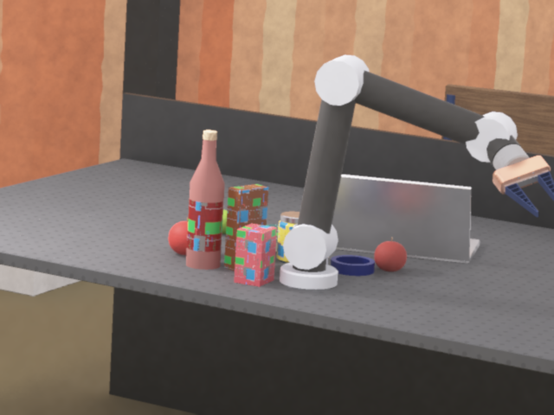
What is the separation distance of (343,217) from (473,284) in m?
0.373

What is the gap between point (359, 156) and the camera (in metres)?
5.369

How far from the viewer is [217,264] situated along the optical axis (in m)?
4.518

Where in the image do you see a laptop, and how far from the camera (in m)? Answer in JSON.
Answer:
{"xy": [404, 218], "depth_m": 4.672}

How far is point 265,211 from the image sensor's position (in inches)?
178.16

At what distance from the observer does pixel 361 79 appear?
4290 mm

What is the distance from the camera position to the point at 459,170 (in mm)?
5238

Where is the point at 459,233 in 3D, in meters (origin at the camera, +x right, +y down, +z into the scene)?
(0.414, 0.060, 4.663)

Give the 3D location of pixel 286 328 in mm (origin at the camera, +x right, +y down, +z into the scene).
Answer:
(25, 327, 5556)

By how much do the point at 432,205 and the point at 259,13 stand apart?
343.3 cm

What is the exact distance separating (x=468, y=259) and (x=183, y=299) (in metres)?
0.735

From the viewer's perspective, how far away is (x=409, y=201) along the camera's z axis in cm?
464.1

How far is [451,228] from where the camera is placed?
4.659m

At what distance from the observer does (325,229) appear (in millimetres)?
4377

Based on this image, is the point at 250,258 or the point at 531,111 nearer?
the point at 250,258

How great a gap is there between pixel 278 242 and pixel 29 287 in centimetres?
243.6

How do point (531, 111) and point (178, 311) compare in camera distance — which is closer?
point (178, 311)

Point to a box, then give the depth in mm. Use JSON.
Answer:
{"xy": [255, 255], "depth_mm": 4369}

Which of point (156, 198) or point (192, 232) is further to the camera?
point (156, 198)
